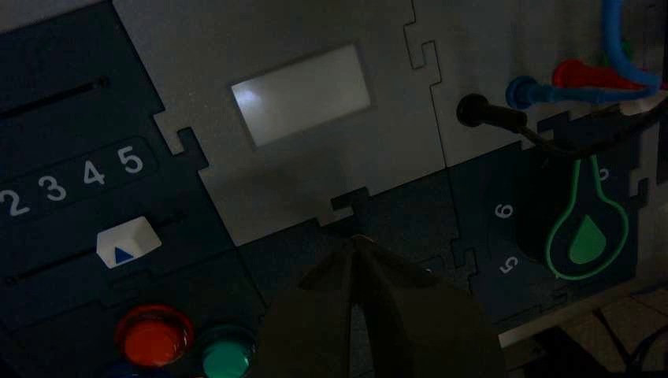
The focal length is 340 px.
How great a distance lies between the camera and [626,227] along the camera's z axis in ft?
0.489

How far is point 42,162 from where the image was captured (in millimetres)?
117

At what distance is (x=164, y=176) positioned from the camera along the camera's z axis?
0.416 ft

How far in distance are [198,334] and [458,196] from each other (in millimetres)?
132

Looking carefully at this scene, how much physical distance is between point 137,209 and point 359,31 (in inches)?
4.17

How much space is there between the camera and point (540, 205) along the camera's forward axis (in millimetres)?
152

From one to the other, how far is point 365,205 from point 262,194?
0.043 m

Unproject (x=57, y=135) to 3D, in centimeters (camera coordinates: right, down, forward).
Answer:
(-9.4, -1.9, 11.5)

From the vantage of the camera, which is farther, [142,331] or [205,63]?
[142,331]

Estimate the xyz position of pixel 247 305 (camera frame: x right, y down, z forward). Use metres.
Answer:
(-0.038, 0.051, 0.151)

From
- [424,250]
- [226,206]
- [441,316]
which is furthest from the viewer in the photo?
[424,250]

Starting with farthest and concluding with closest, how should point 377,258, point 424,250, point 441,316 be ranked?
point 424,250
point 377,258
point 441,316

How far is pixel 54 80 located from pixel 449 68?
138mm

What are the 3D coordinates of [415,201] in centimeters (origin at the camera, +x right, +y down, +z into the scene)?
(3.6, 0.5, 14.9)

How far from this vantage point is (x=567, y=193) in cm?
14.1

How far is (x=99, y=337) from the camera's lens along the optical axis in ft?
0.472

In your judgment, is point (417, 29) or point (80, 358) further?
point (80, 358)

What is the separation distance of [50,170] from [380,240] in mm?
129

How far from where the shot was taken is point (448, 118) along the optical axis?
5.49 inches

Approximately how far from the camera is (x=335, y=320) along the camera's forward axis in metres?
0.074

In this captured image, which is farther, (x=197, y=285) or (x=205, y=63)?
(x=197, y=285)

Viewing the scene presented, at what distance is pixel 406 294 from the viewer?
0.086m

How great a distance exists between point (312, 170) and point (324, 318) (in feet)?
0.235
